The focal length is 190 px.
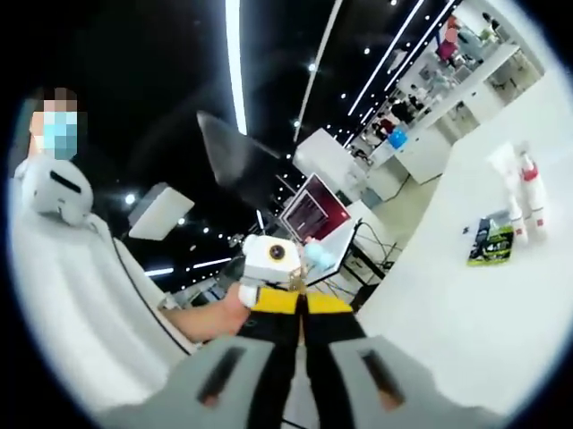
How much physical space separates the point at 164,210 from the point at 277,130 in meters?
2.575

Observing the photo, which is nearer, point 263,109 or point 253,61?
point 253,61

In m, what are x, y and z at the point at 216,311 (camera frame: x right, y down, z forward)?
(-0.139, 0.172, 0.259)

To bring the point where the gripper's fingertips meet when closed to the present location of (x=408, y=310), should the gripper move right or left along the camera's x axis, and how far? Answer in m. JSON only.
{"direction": "right", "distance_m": 0.246}

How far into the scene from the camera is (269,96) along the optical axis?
2531mm

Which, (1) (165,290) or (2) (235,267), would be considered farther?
(2) (235,267)

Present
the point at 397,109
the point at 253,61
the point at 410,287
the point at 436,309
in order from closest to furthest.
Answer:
the point at 436,309 → the point at 410,287 → the point at 253,61 → the point at 397,109

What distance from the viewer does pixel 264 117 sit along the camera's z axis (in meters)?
2.896

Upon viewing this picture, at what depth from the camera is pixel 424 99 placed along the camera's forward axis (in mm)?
3578

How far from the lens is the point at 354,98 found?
464.2 centimetres

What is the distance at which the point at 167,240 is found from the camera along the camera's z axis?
10.649 feet

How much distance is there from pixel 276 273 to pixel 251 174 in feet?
1.793

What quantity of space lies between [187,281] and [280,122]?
5193 millimetres

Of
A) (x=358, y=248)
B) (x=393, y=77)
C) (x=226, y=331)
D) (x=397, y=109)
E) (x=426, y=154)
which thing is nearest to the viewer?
(x=226, y=331)

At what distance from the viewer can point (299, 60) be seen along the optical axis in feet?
7.229

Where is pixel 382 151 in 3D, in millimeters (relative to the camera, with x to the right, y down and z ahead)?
(1550, -1075, 3139)

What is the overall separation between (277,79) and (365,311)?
9.636 ft

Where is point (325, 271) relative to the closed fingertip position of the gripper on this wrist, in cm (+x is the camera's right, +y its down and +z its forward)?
(6.9, 13.6, 42.5)

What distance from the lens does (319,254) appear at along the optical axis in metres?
0.549

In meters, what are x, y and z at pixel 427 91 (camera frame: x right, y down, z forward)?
(3.410, -3.135, 3.376)

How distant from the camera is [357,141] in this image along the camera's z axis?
194.15 inches

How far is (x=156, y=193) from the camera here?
6.254 ft

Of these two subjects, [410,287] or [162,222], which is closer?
[410,287]

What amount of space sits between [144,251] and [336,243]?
3.964 metres

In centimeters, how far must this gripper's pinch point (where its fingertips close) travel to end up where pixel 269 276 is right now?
12.0

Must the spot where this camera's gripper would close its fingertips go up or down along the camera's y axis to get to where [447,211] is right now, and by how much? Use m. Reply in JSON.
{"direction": "up", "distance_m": 0.048}

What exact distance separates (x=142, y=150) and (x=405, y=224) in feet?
11.300
